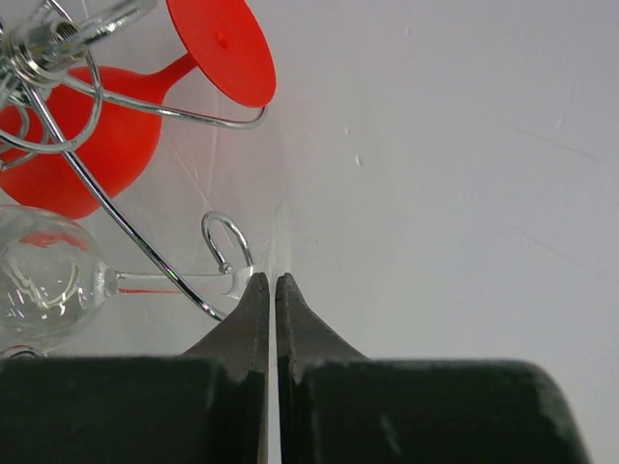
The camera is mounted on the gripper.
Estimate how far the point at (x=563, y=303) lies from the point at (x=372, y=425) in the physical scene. Approx. 27.5 cm.
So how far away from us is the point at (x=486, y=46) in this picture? Approx. 24.5 cm.
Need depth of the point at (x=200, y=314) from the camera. Approx. 37.1 cm.
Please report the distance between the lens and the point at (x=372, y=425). Approx. 3.1 cm.
